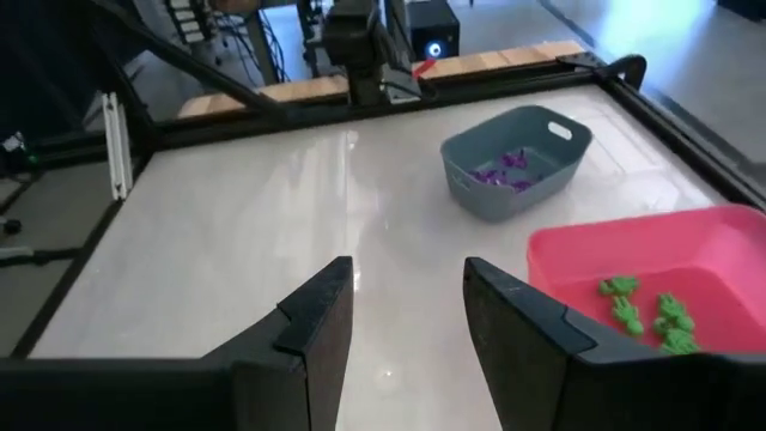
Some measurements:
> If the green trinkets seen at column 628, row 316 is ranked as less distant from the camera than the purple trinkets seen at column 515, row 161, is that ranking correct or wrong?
Correct
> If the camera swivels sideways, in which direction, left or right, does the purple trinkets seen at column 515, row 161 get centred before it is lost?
Right
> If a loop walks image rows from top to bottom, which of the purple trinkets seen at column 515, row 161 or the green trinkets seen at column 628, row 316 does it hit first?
The purple trinkets
